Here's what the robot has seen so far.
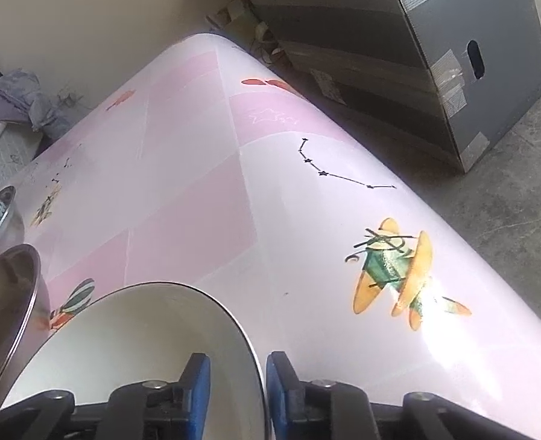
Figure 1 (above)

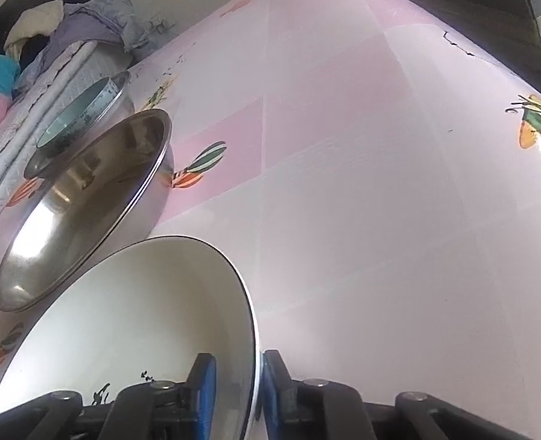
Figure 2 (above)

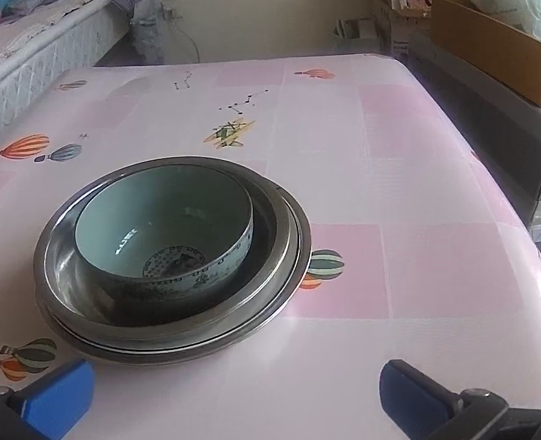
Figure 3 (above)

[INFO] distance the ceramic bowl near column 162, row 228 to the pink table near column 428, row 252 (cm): 20.3
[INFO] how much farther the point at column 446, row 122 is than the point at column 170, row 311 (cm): 26.4
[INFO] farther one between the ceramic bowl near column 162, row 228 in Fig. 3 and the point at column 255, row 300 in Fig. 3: ceramic bowl near column 162, row 228 in Fig. 3
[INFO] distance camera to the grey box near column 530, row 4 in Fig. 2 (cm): 59.0
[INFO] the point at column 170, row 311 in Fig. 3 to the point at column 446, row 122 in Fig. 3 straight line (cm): 41.6
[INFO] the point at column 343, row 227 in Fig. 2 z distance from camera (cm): 20.1
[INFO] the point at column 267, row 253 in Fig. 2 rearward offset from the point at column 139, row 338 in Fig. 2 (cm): 3.5
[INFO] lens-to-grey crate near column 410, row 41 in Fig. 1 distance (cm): 67.1
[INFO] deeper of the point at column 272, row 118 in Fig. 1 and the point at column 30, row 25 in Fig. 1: point at column 30, row 25 in Fig. 1
